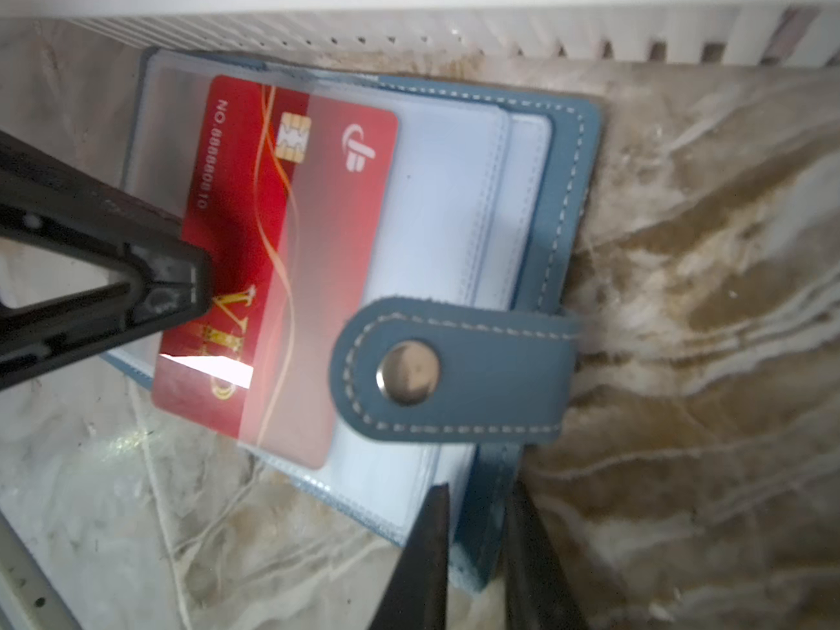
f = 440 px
Horizontally, the holder at [570, 190] is offset from the gripper to the right.
Straight-line range from the fingertips to the card at [268, 251]: 7.8 centimetres.
To point right at the holder at [570, 190], the image-frame shift for the gripper is up.
